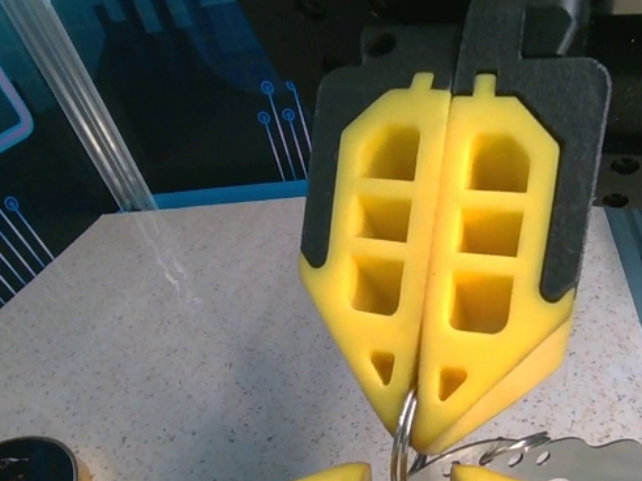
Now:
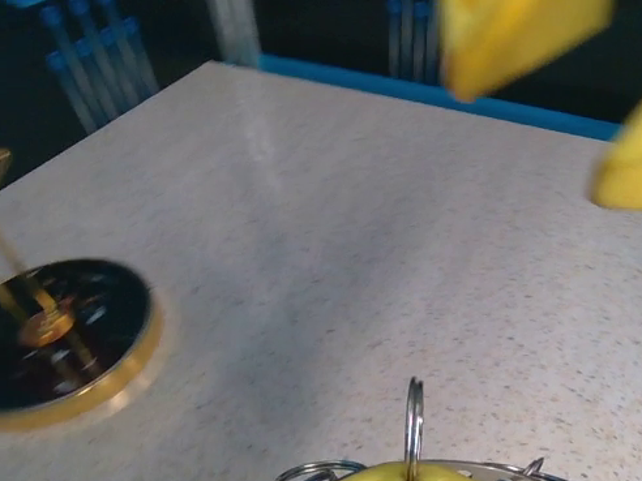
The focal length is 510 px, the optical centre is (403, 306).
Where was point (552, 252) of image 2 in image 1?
hidden
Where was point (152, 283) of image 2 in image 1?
[74, 448]
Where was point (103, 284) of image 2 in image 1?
[20, 465]
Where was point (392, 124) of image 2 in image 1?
[290, 222]
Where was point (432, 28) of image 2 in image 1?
[304, 127]
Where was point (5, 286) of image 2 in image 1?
out of view
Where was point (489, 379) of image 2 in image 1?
hidden
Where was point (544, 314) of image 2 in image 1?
hidden
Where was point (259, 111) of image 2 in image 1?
[159, 247]
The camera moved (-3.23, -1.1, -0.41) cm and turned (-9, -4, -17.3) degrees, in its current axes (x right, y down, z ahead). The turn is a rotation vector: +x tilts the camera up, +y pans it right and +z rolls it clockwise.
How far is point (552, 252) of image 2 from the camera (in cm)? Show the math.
Match in image 1: hidden, so can't triangulate
Depth by eye ≈ 47.2 cm
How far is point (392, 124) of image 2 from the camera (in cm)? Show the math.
Match in image 1: (290, 222)
Lens distortion: small
Corrected for the turn = (290, 222) rotated by (9, 4, 17.3) degrees = (365, 113)
Parallax in x = 365 - 392 = -27 px
Pixels from centre = 365 - 403 = -38 px
Depth = (focal length × move right - pixels from centre × move ahead) / parallax = (510 × (-3.23) - (-38) × (-0.41)) / (-27) = (-1647.3 - 15.58) / (-27) = -1662.88 / (-27) = 61.6 cm
